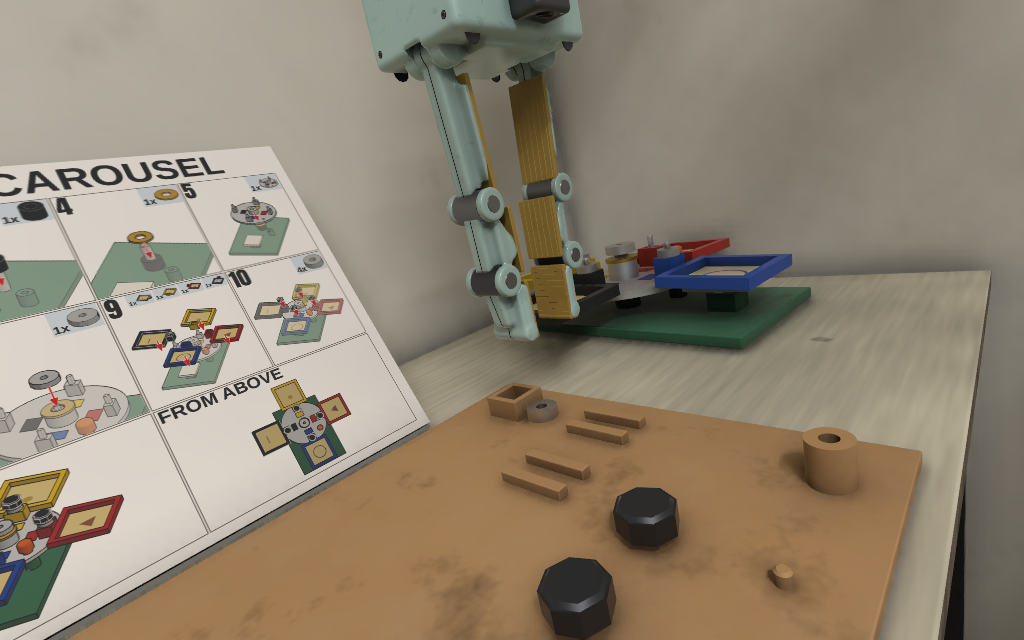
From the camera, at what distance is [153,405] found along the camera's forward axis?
0.327m

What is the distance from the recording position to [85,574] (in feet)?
0.900

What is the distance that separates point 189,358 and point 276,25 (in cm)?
38.2

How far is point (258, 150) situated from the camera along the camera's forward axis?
460mm

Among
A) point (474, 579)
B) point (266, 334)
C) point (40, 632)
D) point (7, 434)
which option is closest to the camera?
point (474, 579)

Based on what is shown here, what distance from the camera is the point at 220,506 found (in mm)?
320

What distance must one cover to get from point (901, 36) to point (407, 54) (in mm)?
544

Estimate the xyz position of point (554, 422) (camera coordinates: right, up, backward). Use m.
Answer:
(0.031, -0.076, -0.368)

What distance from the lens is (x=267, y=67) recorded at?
20.50 inches

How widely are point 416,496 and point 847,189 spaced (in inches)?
23.84

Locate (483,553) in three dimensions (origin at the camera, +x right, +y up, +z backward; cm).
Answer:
(-1.4, -11.5, -24.6)

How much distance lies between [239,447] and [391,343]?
299mm

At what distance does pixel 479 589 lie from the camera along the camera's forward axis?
22.3cm

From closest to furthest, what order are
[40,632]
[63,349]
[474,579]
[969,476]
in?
[474,579], [40,632], [63,349], [969,476]

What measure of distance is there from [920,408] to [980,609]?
1.909ft

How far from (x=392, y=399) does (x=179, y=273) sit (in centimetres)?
18.6

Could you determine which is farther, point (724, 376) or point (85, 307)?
point (724, 376)

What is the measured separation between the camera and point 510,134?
773mm

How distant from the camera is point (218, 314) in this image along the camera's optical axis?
374mm

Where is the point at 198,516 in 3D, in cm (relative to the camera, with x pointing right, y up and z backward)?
(-19.7, -12.3, -31.2)

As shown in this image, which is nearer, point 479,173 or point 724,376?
point 479,173

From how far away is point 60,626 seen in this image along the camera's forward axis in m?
0.261
